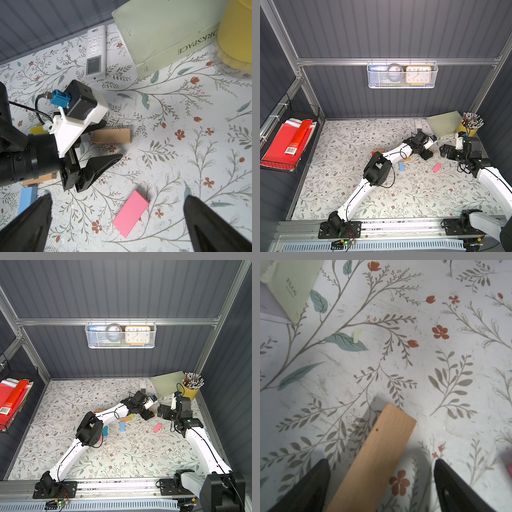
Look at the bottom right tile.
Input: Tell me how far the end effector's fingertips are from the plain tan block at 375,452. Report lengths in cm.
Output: 1.3 cm
